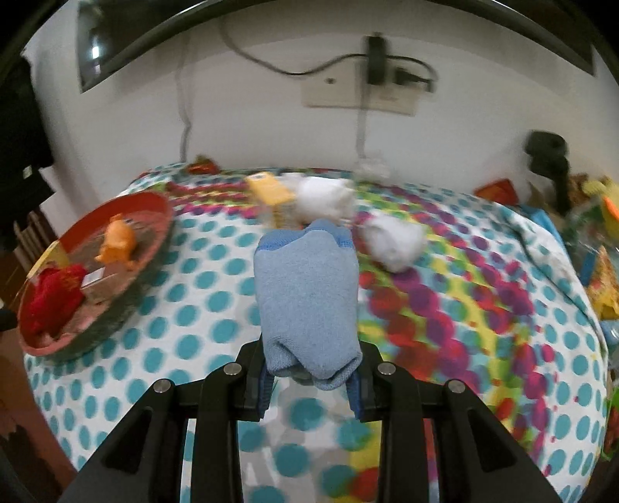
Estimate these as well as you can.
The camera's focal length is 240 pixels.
- deeper of the wall socket at (355,89) and pixel (215,289): the wall socket at (355,89)
- pixel (262,373) compared to pixel (218,259), nearer: pixel (262,373)
- the light blue sock at (306,298) depth: 0.092 meters
- pixel (111,334) depth value: 0.172 meters
- camera depth of pixel (219,129): 0.379 meters
- foreground pick, pixel (480,111) vs pixel (203,308): pixel (203,308)
